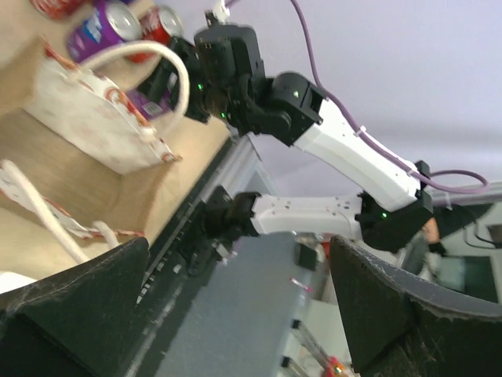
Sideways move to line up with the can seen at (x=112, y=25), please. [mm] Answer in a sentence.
The horizontal offset in the image from the tool tip to the can seen at (x=112, y=25) is 189 millimeters left.
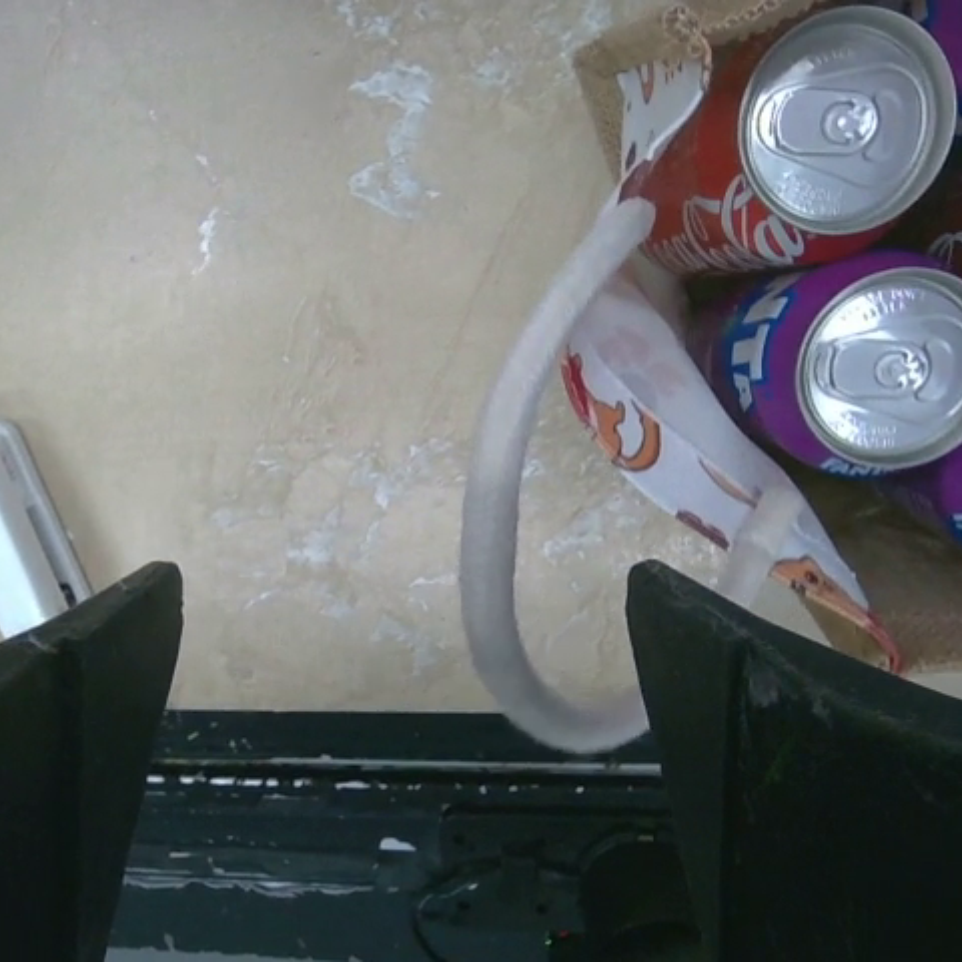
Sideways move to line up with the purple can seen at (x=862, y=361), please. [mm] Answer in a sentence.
The horizontal offset in the image from the tool tip to the purple can seen at (x=862, y=361) is 124 millimeters right.
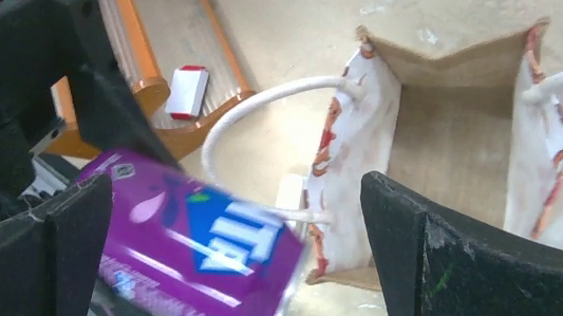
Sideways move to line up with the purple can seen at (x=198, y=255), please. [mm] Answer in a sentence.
The horizontal offset in the image from the tool tip to the purple can seen at (x=198, y=255) is 16 millimeters left.
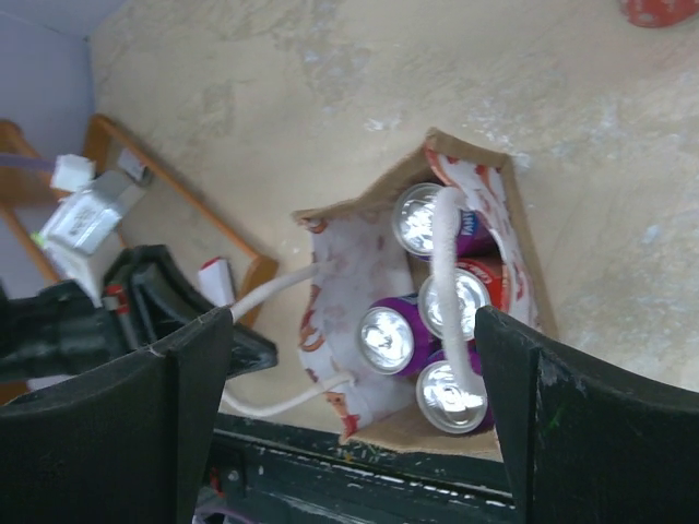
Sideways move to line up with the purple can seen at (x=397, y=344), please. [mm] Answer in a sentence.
The horizontal offset in the image from the tool tip to the purple can seen at (x=397, y=344) is 33 millimeters right.
